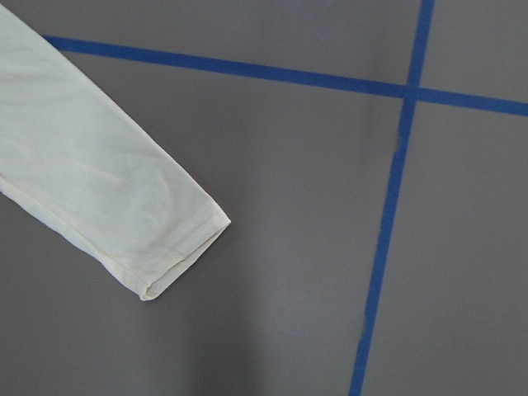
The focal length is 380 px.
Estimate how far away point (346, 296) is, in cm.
31.5
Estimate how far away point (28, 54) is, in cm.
29.7
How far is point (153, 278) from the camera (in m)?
0.311
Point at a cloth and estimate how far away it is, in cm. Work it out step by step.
Location: (81, 167)
Endpoints: (26, 211), (120, 108)
Apparent size = √((120 − 26)² + (211 − 108)²) = 139 px
Actual size ≈ 11.4 cm
Depth = focal length × actual size / apparent size = 380 × 11.4 / 139 = 31.2 cm
